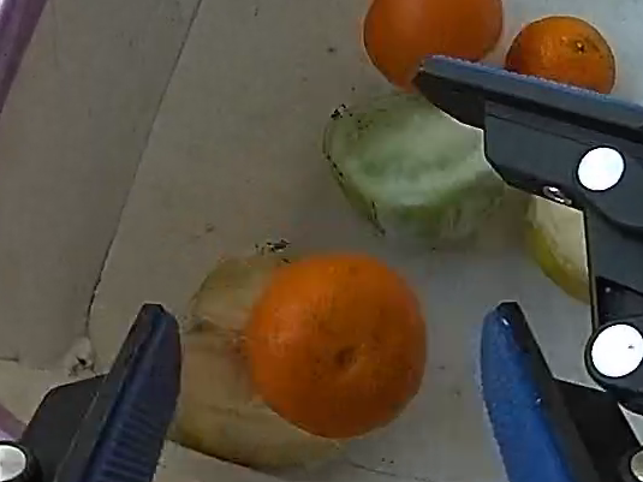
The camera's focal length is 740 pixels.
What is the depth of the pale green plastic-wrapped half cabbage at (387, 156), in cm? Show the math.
True size ≈ 5.8 cm
Edge pixels: (329, 122), (489, 216)
Size in pixels = √((489 - 329)² + (216 - 122)²) = 186 px
Depth = focal length · true size / size in pixels = 740 · 5.8 / 186 = 23.1 cm
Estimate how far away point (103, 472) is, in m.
0.078
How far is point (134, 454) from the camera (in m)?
0.088
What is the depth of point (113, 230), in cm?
23.1
